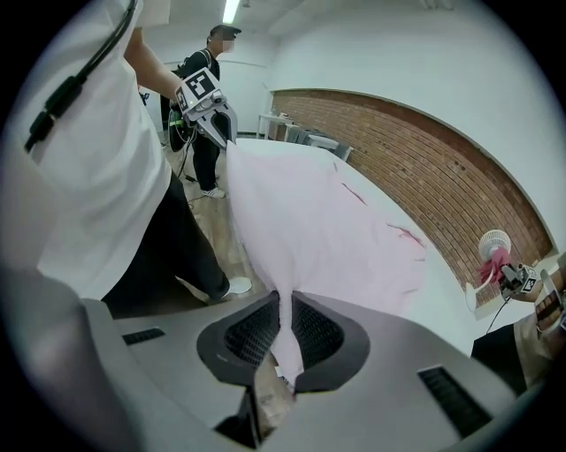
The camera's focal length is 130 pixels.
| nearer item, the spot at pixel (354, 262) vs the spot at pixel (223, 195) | the spot at pixel (354, 262) |
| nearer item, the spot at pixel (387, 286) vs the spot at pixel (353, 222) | the spot at pixel (387, 286) |
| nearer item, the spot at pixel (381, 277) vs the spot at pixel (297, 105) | the spot at pixel (381, 277) |
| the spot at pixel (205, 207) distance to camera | 1241mm |
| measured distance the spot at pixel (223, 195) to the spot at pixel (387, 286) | 1543mm |
